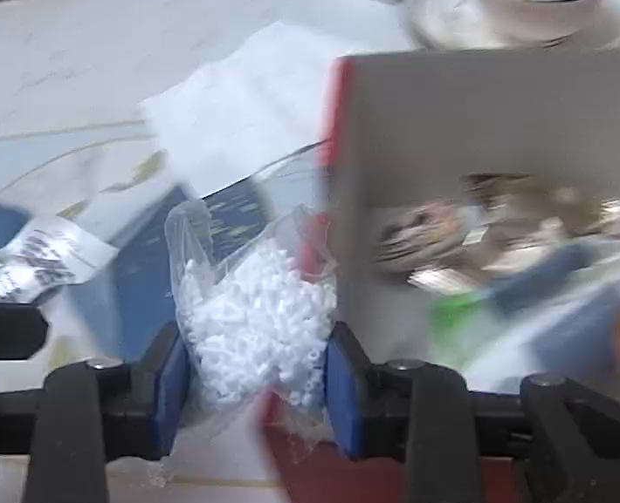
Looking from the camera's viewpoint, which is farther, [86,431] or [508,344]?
[508,344]

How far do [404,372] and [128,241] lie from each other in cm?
33.7

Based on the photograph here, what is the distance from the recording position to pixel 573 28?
1.339 feet

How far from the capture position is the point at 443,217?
330mm

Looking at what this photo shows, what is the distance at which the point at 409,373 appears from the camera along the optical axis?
10.2 centimetres

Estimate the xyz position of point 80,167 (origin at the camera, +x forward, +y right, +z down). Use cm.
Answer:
(47.2, -17.4, -6.2)

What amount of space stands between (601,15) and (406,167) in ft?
0.704

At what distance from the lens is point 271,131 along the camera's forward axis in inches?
18.21

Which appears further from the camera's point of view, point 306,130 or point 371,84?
point 306,130

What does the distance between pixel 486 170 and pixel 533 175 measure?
2.8 cm

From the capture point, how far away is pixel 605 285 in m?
0.234

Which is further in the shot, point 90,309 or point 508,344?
point 90,309

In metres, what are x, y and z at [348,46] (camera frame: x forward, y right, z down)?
(0.527, 0.034, -0.171)

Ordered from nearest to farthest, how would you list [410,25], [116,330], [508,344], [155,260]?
[508,344] → [116,330] → [155,260] → [410,25]

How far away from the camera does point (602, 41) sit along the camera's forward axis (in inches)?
16.13

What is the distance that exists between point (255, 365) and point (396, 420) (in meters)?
0.046

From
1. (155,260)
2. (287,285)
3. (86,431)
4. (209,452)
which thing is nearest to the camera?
(86,431)

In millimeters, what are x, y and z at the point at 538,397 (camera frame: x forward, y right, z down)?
(89, 33, 22)

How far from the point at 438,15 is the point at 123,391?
1.450 ft

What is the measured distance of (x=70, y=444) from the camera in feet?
0.238

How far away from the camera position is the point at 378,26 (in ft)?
1.783

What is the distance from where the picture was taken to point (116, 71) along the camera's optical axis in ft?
1.848

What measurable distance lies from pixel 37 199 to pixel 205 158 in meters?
0.131
